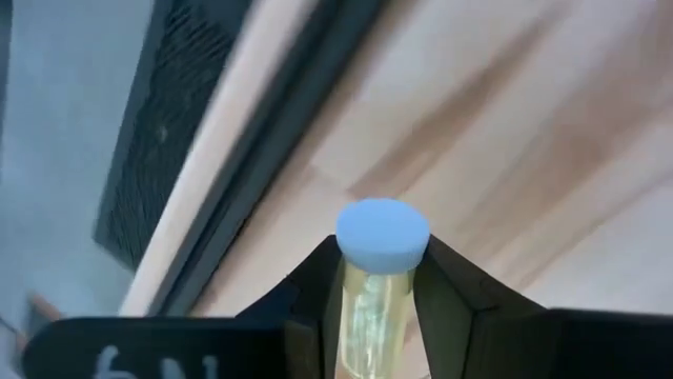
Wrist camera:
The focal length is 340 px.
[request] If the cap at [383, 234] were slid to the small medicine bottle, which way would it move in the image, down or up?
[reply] down
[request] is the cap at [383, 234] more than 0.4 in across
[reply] Yes
